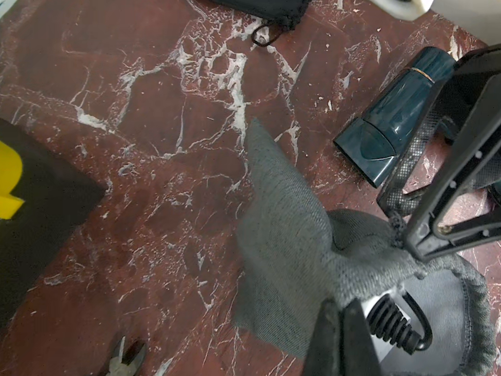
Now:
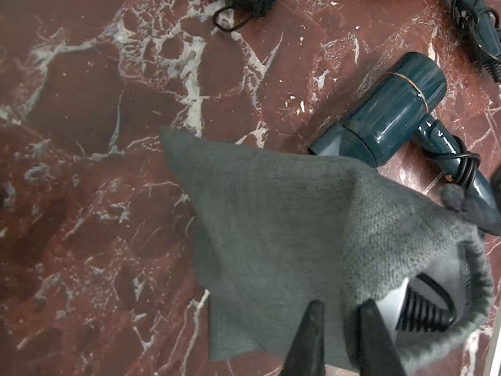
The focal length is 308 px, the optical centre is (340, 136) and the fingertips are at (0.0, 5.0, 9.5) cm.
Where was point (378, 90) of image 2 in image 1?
[394, 86]
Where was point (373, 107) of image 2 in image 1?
[391, 101]
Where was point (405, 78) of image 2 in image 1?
[421, 72]
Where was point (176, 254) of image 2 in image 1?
[228, 233]
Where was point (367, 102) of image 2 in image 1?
[385, 98]
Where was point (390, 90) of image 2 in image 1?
[407, 85]
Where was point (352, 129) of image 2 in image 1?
[372, 123]
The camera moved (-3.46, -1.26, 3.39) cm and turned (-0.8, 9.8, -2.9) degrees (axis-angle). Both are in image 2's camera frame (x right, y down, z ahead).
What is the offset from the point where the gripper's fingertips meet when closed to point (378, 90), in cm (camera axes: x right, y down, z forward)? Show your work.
Same point in image 1: (394, 86)
Lens distortion: small
Without the rotation = (394, 86) rotated by (0.8, -9.8, 2.9) degrees = (343, 84)
Disparity in x = 343 − 378 = -35 px
Pixels from centre = 343 − 340 = 3 px
Depth = (focal length × move right − pixels from centre × move ahead) ÷ disparity = (308 × (-3.46) − 3 × 3.39) ÷ (-35) = (-1065.68 − 10.17) ÷ (-35) = -1075.85 ÷ (-35) = 30.7 cm
Right of the camera ≈ 3.8 cm
Down from the camera ≈ -4.3 cm
From the fingertips = (right, down, depth) − fingertips = (3.8, -4.3, 30.7) − (0.0, 5.0, 9.5) = (3.8, -9.3, 21.2) cm
Between the fingers? no
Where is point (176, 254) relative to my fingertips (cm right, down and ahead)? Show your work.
Same point in image 1: (228, 233)
Lens distortion: small
Without the rotation = (228, 233) rotated by (0.8, -9.8, 2.9) degrees = (159, 229)
Disparity in y = 229 − 254 = -25 px
Pixels from centre = 229 − 136 = 93 px
Depth = (focal length × move down − pixels from centre × move ahead) ÷ disparity = (308 × (-1.26) − 93 × 3.39) ÷ (-25) = (-388.08 − 315.27) ÷ (-25) = -703.35 ÷ (-25) = 28.1 cm
Right of the camera ≈ -15.0 cm
Down from the camera ≈ 10.1 cm
From the fingertips = (right, down, depth) − fingertips = (-15.0, 10.1, 28.1) − (0.0, 5.0, 9.5) = (-15.0, 5.1, 18.6) cm
Between the fingers? no
